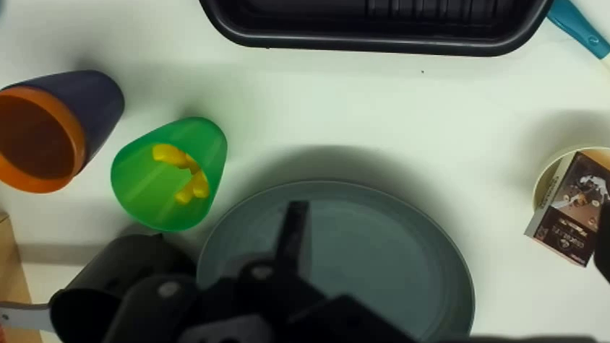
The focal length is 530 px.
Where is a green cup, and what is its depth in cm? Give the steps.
Position in the image: (149, 180)
Edges: (121, 204), (226, 151)
Apparent size = √((226 − 121)² + (204 − 151)²) = 118 px
Actual size ≈ 8.8 cm
Distance from the camera = focal length × actual size / apparent size = 530 × 8.8 / 118 = 39.5 cm
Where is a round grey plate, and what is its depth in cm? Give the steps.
Position in the image: (387, 259)
Edges: (219, 221), (472, 283)
Apparent size = √((472 − 219)² + (283 − 221)²) = 260 px
Actual size ≈ 22.3 cm
Distance from the camera = focal length × actual size / apparent size = 530 × 22.3 / 260 = 45.5 cm
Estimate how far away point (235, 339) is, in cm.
11.4
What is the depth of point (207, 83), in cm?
43.7
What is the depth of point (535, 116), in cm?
41.8
